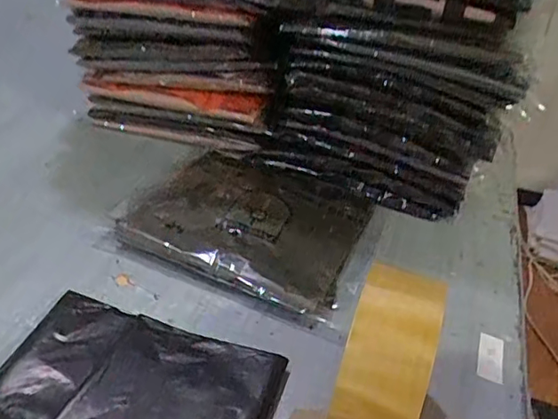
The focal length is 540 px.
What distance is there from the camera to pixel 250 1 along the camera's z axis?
0.603 m

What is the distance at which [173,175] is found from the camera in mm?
645

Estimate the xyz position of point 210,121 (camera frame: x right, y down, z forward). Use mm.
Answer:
(-85, -109, 671)

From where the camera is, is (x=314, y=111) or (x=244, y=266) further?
(x=314, y=111)

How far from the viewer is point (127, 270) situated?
0.503 metres

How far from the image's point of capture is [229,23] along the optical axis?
0.608 m

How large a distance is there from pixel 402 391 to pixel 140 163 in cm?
52.3

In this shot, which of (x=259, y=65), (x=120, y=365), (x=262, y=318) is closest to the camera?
(x=120, y=365)

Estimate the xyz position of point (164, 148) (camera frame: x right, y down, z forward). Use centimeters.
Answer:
(-15.1, -8.0, 71.7)

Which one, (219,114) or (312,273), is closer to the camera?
(312,273)

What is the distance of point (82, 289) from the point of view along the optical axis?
490 mm

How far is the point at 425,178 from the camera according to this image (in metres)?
0.610

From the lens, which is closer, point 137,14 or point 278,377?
point 278,377

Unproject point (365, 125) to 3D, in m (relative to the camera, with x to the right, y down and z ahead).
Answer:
(0.097, -0.094, 0.612)

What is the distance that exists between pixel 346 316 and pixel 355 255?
0.310 ft

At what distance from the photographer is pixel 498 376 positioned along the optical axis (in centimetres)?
44.8

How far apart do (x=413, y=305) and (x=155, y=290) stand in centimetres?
25.1

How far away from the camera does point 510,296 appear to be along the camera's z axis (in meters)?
0.526

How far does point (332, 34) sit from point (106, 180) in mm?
363

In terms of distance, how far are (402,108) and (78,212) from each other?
0.355 meters

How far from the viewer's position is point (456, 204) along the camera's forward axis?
2.005ft

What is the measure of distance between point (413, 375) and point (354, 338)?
0.038m

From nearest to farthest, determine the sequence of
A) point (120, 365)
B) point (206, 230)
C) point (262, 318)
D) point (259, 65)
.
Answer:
point (120, 365) < point (262, 318) < point (206, 230) < point (259, 65)
